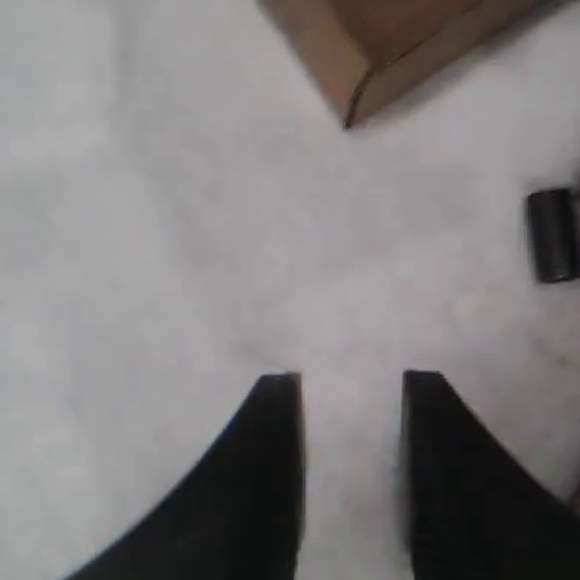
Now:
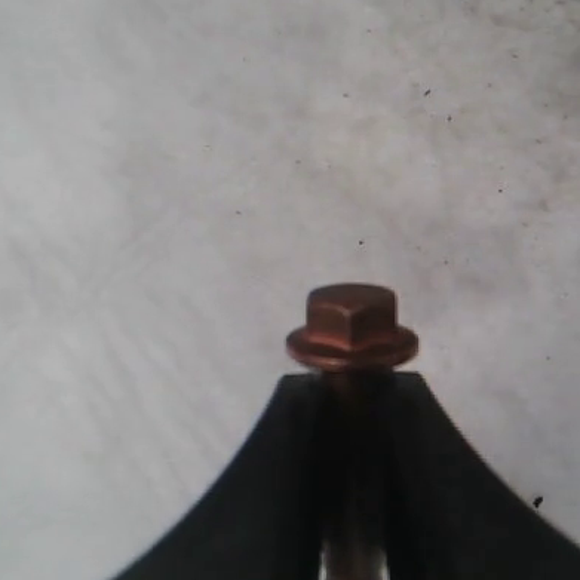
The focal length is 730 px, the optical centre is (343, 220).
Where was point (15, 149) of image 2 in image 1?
[58, 463]
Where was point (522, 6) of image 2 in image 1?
[576, 348]
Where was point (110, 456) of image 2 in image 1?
out of view
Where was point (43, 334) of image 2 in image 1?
out of view
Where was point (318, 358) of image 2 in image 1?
moved
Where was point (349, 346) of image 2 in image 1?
moved
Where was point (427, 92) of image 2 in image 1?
hidden
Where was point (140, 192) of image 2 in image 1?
hidden
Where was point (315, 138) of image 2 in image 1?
[363, 475]
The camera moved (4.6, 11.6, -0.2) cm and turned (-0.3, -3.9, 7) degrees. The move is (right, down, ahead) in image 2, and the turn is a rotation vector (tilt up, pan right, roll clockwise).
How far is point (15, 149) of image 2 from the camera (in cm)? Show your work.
Same point in image 1: (58, 463)
Lens distortion: small
With the camera's turn undone = (58, 463) rotated by (0.3, 3.9, -7) degrees = (145, 483)
Disparity in y = 483 - 149 = 334 px
Pixels from centre = 483 - 220 = 263 px
Depth = (focal length * move down - pixels from centre * move ahead) / disparity = (730 * 11.6 - 263 * (-0.2)) / 334 = (8468 - (-52.6)) / 334 = 8520.6 / 334 = 25.5 cm
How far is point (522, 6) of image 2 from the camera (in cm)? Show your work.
Same point in image 1: (576, 348)
Lens distortion: small
With the camera's turn undone = (576, 348) rotated by (0.3, 3.9, -7) degrees = (646, 314)
Disparity in y = 314 - 6 = 308 px
Pixels from centre = 314 - 220 = 94 px
Depth = (focal length * move down - pixels from centre * move ahead) / disparity = (730 * 11.6 - 94 * (-0.2)) / 308 = (8468 - (-18.8)) / 308 = 8486.8 / 308 = 27.6 cm
